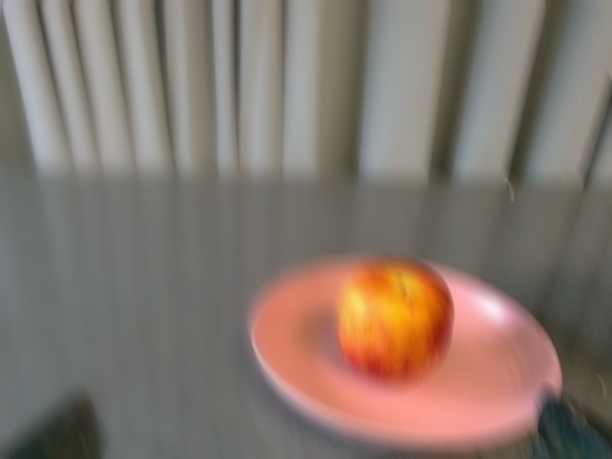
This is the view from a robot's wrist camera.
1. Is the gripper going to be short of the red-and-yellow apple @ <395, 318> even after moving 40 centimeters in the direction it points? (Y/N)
N.
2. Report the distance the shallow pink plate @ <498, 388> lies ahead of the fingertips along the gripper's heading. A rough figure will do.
18 centimeters.
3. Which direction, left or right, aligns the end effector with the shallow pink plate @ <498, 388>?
Right.
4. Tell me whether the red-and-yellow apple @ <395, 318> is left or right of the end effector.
Right.
